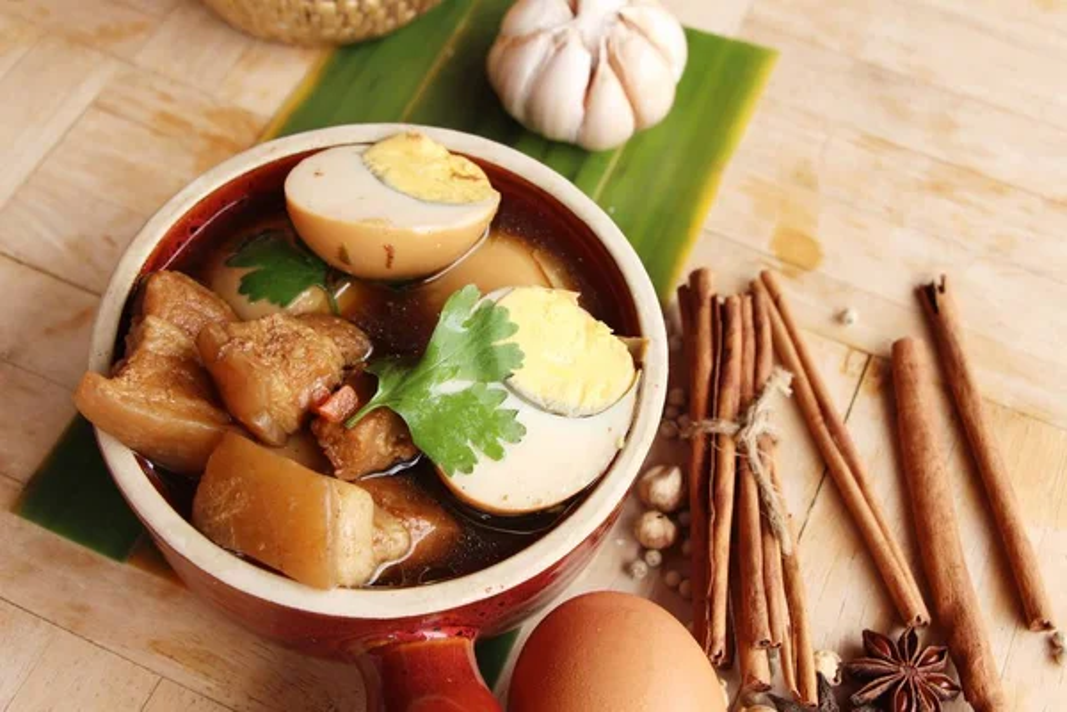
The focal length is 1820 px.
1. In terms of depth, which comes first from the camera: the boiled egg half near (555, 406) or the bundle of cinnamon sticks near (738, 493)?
The boiled egg half is in front.
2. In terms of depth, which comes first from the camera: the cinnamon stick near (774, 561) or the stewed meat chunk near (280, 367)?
The stewed meat chunk is in front.
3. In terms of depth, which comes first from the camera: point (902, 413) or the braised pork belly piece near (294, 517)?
The braised pork belly piece near (294, 517) is in front.
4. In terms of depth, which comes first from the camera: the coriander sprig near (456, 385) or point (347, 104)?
The coriander sprig near (456, 385) is in front.
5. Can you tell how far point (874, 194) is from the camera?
Approximately 57.7cm.
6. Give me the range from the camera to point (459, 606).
Point (459, 606) sits about 41.9cm away.
